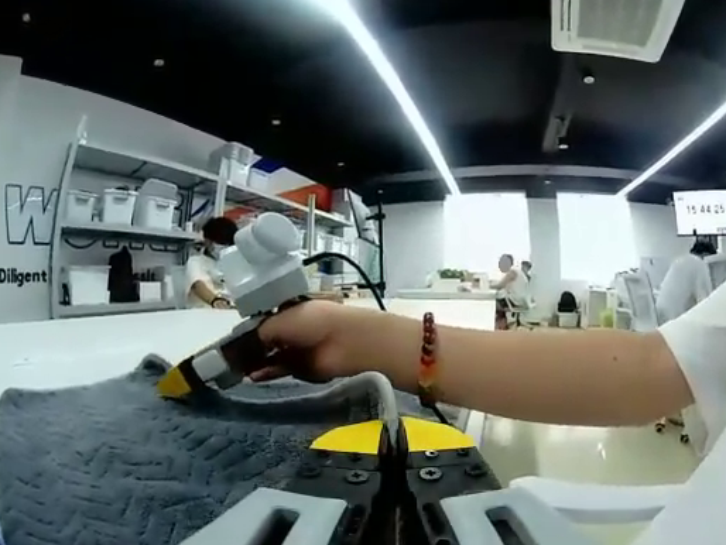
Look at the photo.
How far is point x=211, y=141 from me, looking through this camera (metres)?
Answer: 2.93m
Estimate how far from the lens point x=520, y=126 is. Measure in metres.
Answer: 3.24m
Check if point x=174, y=147 is closer to camera than point x=523, y=451.
Answer: no
